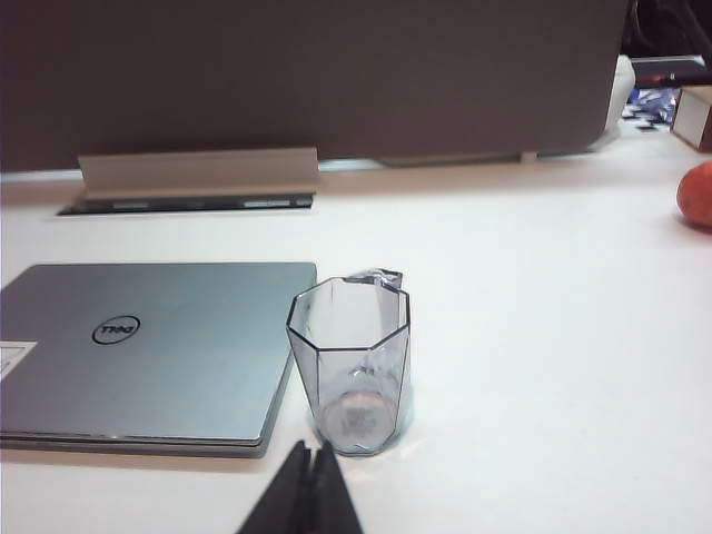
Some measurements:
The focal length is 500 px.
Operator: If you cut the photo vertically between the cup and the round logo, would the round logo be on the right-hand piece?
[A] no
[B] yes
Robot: [A] no
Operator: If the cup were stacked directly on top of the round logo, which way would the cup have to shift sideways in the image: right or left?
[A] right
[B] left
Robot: [B] left
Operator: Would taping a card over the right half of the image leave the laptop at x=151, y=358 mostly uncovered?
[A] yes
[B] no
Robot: [A] yes
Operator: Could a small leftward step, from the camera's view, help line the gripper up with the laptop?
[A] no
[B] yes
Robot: [B] yes
